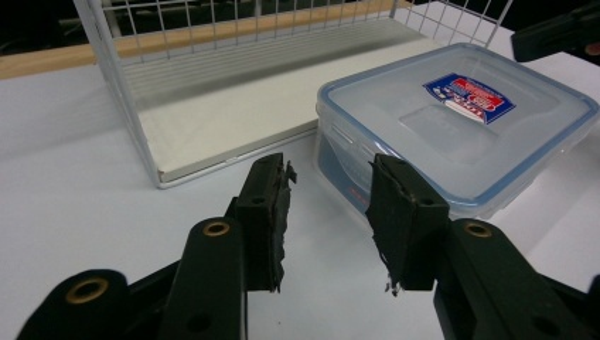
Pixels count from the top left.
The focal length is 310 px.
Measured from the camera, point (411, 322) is 172 mm away.
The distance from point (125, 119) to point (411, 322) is 268 mm.
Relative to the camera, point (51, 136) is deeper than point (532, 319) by 196 mm.
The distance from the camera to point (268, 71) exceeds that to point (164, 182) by 99 mm.
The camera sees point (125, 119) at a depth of 266 mm.
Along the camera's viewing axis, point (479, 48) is 274 mm out.
